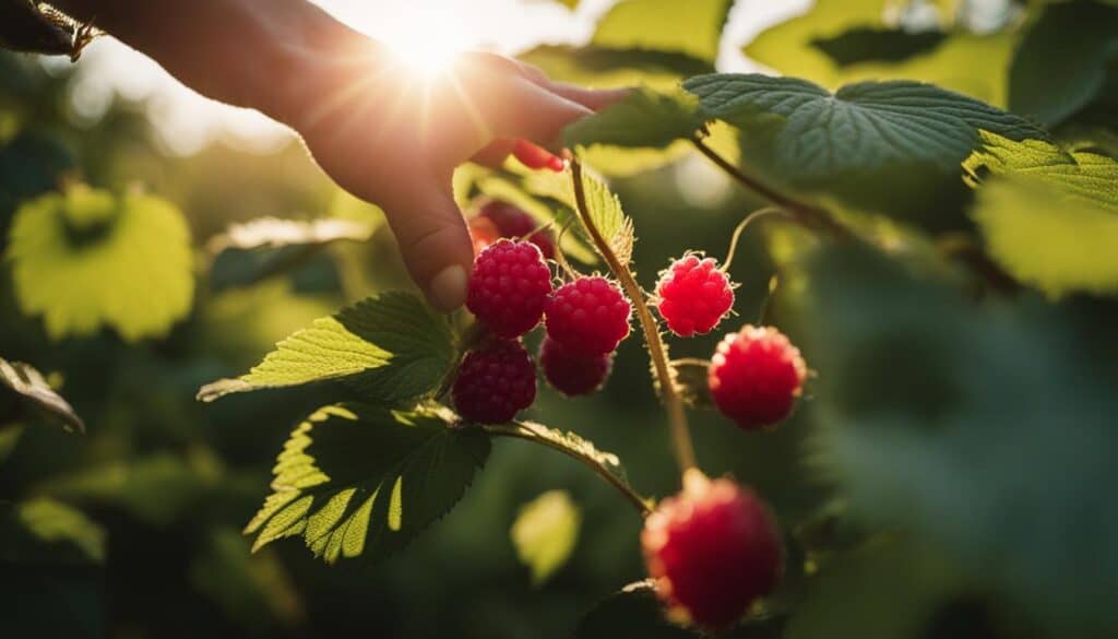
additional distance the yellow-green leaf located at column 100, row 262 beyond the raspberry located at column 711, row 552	25.9cm
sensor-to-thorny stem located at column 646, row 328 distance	24.9cm
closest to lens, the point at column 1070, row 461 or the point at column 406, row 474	The point at column 1070, row 461
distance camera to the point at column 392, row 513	26.4cm
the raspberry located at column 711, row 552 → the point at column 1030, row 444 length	7.2cm
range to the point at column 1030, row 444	23.5cm
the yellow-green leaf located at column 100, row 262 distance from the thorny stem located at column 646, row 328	27.4cm
